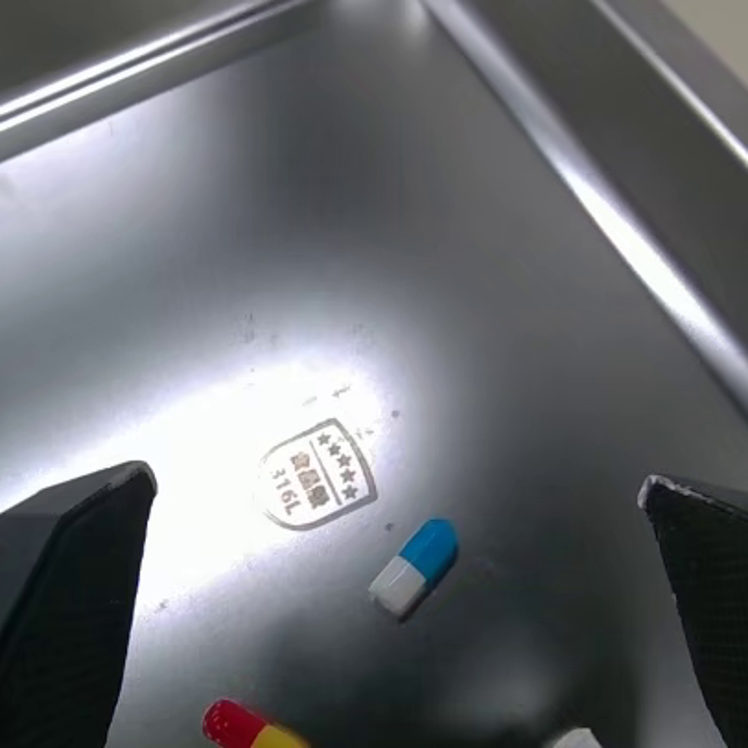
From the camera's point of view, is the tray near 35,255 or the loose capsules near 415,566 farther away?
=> the tray
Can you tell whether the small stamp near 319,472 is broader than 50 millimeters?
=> no
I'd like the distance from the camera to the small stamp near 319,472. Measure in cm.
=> 14.8 centimeters
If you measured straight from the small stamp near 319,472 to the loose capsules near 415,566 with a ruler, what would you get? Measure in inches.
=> 1.1 inches
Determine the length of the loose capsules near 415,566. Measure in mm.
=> 20 millimeters
